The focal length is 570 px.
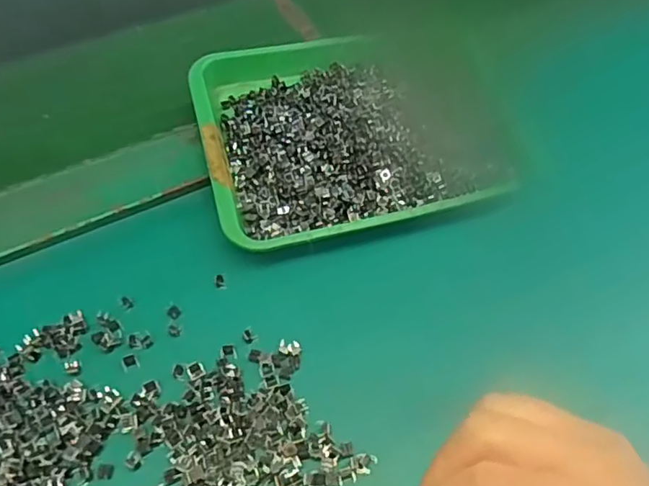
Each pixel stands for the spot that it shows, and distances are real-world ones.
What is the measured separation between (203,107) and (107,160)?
0.268 feet

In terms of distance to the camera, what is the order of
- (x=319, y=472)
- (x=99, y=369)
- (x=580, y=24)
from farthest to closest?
(x=580, y=24)
(x=99, y=369)
(x=319, y=472)

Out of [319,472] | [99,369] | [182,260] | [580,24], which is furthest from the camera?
[580,24]

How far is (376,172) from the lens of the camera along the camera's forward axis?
0.37 metres

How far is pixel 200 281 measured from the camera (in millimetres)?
347

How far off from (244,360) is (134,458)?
0.07m

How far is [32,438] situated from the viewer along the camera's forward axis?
0.29 metres

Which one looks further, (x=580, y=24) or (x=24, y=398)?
(x=580, y=24)

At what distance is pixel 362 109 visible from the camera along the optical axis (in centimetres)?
39.7

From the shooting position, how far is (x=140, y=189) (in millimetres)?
386

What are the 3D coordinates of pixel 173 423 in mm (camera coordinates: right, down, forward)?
(-76, 91, 295)

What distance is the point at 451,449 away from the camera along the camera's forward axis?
19.2 cm

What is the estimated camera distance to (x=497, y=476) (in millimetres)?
177

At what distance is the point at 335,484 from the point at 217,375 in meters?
0.08

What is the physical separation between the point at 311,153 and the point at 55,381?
0.20m

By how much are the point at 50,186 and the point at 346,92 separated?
21.2 centimetres

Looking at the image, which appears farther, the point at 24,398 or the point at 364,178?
the point at 364,178

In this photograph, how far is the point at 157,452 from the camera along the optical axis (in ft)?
0.94

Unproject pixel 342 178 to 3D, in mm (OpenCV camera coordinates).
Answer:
(12, -42, 369)

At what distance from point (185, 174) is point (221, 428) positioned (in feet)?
0.57

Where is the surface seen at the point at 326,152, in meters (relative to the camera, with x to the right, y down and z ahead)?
(0.001, -0.060, 0.380)

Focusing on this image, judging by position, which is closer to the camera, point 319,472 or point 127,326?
point 319,472

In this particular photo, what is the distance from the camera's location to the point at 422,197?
367 millimetres
